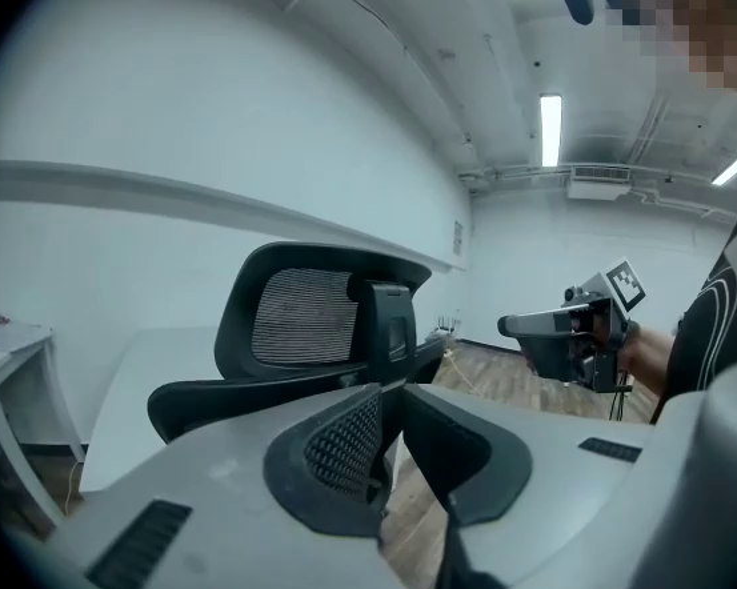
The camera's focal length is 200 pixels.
how far past pixel 352,195 is pixel 437,211, depth-wise
(A) 1.65 metres
(B) 0.98 metres

B

